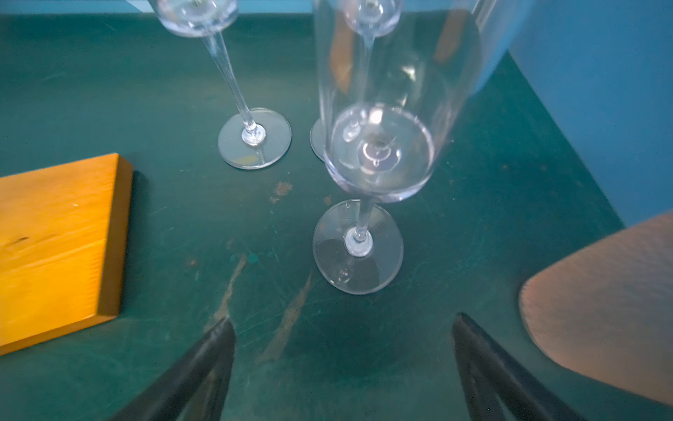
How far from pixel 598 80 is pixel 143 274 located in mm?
464

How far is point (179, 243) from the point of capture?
181 mm

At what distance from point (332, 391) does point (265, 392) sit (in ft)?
0.134

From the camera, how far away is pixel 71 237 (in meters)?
0.162

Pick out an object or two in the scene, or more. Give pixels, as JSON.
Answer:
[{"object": "standing champagne flute", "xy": [379, 156]}]

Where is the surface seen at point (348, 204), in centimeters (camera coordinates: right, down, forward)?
(1.0, 0.6, 20.2)

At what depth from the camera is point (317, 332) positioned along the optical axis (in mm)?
157

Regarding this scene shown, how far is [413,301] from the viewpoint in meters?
0.168

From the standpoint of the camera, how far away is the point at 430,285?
6.86 inches

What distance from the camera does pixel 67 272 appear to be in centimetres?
15.3

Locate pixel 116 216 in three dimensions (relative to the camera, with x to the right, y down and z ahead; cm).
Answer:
(-16.5, 1.4, 17.5)

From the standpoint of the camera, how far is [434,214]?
20.2 centimetres

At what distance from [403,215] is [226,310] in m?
0.149

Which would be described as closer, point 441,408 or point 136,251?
point 441,408

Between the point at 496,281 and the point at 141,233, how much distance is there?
0.901 ft

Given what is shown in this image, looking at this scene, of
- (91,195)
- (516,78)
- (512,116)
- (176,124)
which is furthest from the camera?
(516,78)

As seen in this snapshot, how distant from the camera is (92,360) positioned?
0.478 feet

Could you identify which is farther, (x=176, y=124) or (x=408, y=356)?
(x=176, y=124)
